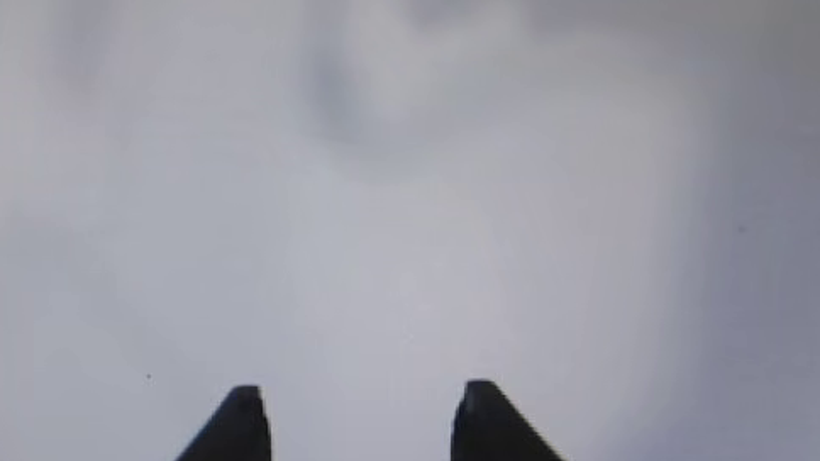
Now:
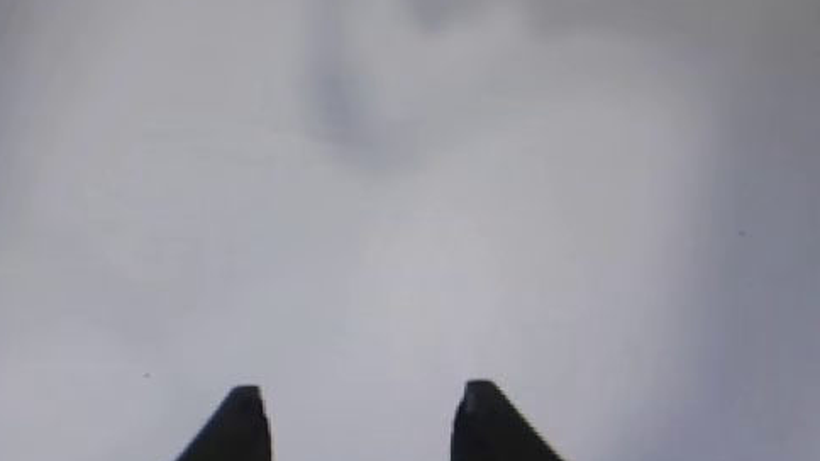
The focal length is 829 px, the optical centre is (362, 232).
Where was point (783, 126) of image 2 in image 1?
[780, 125]
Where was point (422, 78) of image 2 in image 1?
[420, 79]
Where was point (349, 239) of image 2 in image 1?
[348, 240]
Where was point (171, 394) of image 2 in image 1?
[172, 395]
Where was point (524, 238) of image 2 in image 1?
[522, 238]
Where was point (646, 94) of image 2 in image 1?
[643, 93]
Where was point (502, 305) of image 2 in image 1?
[501, 305]
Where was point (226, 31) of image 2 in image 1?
[224, 33]
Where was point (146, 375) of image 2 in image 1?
[146, 376]
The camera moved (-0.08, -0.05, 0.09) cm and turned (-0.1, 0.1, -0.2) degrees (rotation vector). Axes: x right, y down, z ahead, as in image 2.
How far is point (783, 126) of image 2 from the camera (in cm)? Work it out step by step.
Same point in image 1: (780, 125)
Lens distortion: small
Without the rotation = (780, 125) rotated by (0.1, -0.1, 0.2) degrees = (779, 125)
Parallax in x = 779 - 783 = -4 px, too small to triangulate
Depth ≈ 24.0 cm
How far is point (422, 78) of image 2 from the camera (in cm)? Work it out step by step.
Same point in image 1: (420, 79)
Lens distortion: small
Without the rotation = (420, 79) rotated by (0.1, -0.1, 0.2) degrees = (419, 78)
Parallax in x = 419 - 422 = -3 px, too small to triangulate
Depth ≈ 25.4 cm
